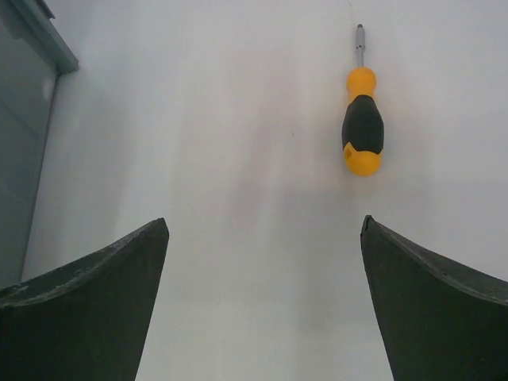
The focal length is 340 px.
### Looking at the image, how far left or right of the fingertips is the thin shaft at (360, 40)?
a: right: 99 mm b: left: 99 mm
a

### In gripper-forward terms, how far away is the screwdriver at (363, 122) from the tips?
a: 233 mm b: 123 mm c: 65 mm
b

### Quick one: lateral offset from the jaws to the screwdriver at (363, 122)?
a: right: 76 mm b: left: 76 mm
a

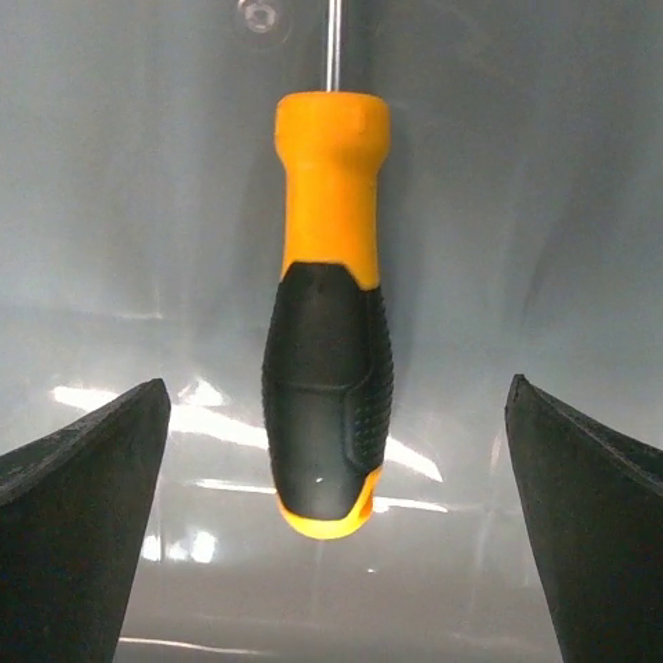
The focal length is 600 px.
### Looking at the image, how far left or right of the fingertips is the screwdriver at (326, 351)? Use mm.
left: 2 mm

### In gripper-forward terms, how far away is the thin shaft at (334, 40) from the tips?
a: 63 mm b: 107 mm
a

